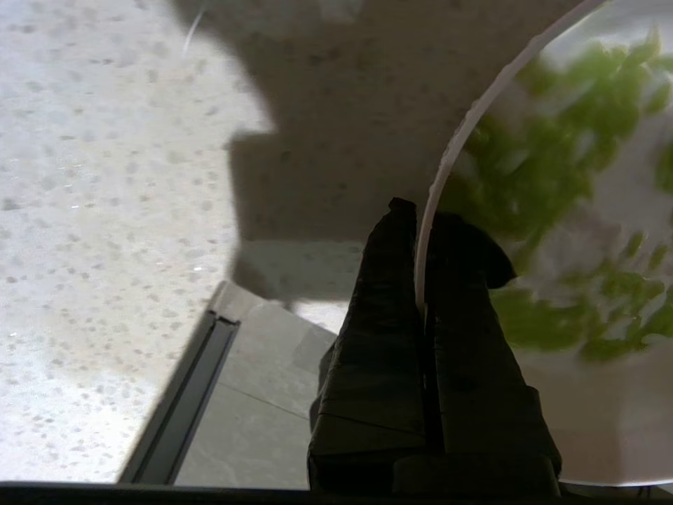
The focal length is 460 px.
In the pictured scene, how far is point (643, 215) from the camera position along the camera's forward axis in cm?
14.0

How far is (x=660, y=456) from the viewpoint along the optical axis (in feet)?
0.480

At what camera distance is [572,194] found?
13.4 centimetres

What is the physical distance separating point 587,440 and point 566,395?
0.016 m

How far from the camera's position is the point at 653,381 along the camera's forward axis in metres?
0.156

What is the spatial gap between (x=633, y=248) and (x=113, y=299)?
0.554 feet

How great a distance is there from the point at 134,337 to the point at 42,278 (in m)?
0.032

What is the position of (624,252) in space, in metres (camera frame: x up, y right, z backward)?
(0.000, 0.096, -0.145)

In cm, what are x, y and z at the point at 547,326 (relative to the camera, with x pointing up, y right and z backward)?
(-2.6, 7.3, -15.4)

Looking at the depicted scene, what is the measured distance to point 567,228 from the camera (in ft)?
0.459

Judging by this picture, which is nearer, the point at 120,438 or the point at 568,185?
the point at 568,185

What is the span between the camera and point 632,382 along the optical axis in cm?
15.7

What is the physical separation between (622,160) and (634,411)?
9.0cm

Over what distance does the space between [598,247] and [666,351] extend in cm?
5.1

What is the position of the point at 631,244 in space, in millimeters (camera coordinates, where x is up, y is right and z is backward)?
(3, 98, -144)

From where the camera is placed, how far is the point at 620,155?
0.131m

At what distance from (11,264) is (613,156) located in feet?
0.590

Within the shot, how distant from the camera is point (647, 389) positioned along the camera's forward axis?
156mm

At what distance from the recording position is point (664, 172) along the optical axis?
0.133m
